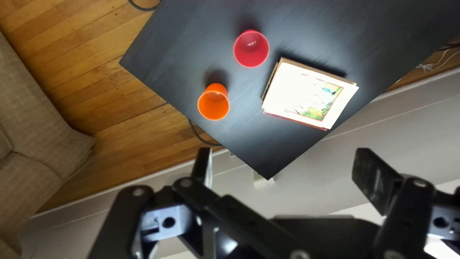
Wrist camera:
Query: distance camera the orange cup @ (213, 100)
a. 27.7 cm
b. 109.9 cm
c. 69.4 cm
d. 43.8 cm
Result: c.
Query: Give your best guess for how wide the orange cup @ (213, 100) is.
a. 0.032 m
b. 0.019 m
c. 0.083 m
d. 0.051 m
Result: c.
